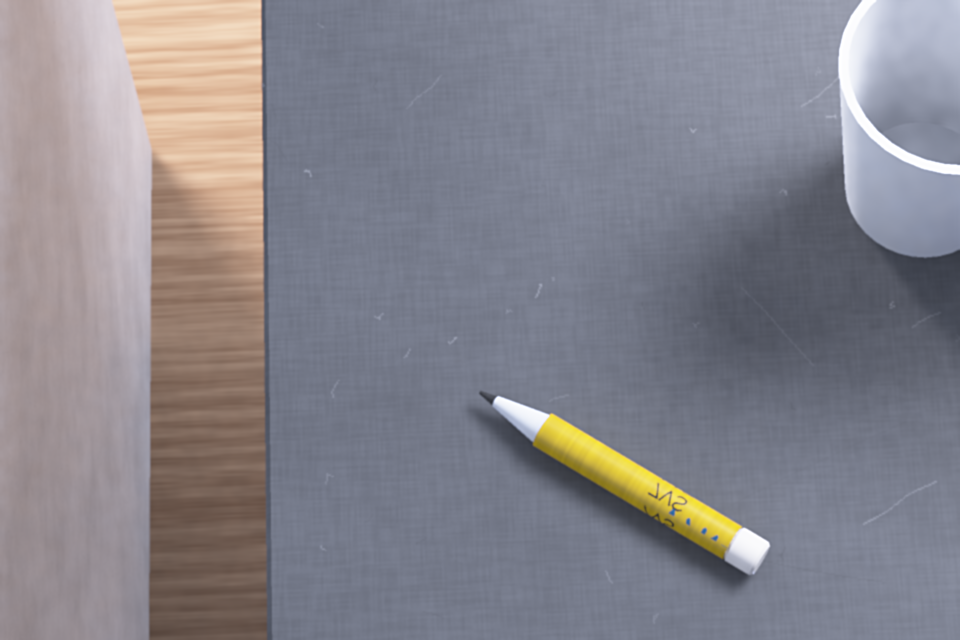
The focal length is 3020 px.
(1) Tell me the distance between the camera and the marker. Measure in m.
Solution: 1.09
